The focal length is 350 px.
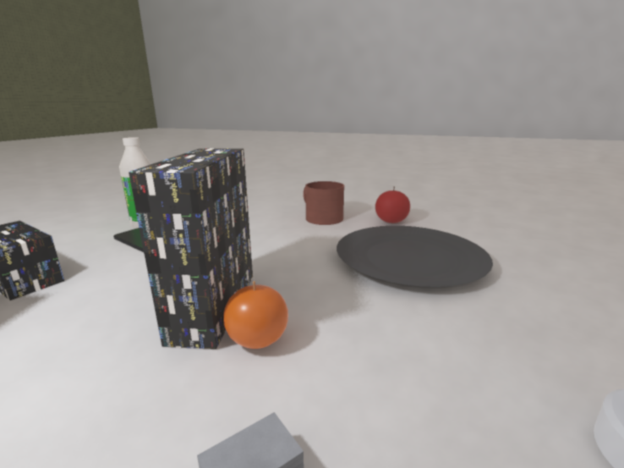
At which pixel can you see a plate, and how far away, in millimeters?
(414,256), 595 millimeters

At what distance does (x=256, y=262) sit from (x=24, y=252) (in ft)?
1.05

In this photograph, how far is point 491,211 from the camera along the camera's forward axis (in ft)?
2.76

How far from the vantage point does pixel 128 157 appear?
0.70m

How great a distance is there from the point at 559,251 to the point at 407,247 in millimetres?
266

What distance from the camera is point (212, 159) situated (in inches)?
14.82

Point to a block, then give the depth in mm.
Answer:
[254, 458], 235 mm

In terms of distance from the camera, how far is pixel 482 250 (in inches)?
23.07

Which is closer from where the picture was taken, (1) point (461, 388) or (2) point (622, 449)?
(2) point (622, 449)

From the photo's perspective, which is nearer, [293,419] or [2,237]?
[293,419]

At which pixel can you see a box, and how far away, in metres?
(194,241), 0.333 metres

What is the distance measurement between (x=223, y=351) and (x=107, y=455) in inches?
5.22

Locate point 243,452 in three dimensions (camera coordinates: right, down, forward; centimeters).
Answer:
(-4.7, 15.0, 23.9)

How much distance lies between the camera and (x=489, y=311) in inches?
17.47

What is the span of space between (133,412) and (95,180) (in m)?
1.14

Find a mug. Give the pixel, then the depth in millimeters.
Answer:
(324, 202), 740 millimeters

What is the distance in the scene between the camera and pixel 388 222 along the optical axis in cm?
75.5

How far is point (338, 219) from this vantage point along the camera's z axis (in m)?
0.77

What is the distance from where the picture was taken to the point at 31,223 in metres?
0.78

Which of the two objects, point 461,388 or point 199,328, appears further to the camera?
point 199,328

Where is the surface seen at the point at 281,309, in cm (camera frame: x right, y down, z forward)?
(-3.2, 7.9, 36.5)
